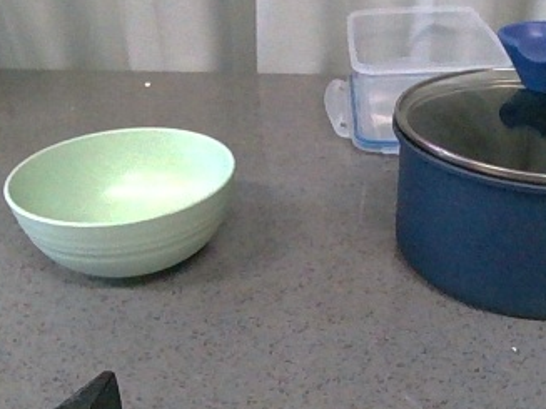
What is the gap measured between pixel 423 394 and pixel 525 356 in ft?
0.204

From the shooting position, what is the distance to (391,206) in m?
0.474

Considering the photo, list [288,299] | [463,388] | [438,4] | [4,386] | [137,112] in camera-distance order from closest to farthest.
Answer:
[463,388] → [4,386] → [288,299] → [137,112] → [438,4]

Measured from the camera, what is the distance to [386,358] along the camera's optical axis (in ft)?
1.088

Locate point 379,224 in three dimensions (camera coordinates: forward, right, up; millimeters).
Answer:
(450, 73, -14)

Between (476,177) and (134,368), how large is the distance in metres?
0.195

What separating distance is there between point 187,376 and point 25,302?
121mm

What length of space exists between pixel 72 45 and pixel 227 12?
18.5 cm

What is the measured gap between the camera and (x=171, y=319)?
1.211 feet

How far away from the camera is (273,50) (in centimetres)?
75.3

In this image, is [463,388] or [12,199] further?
[12,199]

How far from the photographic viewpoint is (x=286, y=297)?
38.1cm

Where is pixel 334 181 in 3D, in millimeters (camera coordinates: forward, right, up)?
(514, 48, 18)

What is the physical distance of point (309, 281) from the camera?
1.297ft

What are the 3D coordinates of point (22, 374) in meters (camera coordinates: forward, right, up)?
(0.336, -0.124, -0.085)

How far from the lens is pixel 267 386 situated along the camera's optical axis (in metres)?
0.318

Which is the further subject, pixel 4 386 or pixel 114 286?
pixel 114 286

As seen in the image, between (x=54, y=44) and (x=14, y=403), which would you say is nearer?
(x=14, y=403)

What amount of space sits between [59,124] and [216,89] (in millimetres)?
164

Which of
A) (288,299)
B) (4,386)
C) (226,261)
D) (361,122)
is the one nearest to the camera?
(4,386)

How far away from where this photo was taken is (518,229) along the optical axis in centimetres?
32.6

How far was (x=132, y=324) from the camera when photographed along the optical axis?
0.366 meters

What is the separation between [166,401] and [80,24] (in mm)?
583
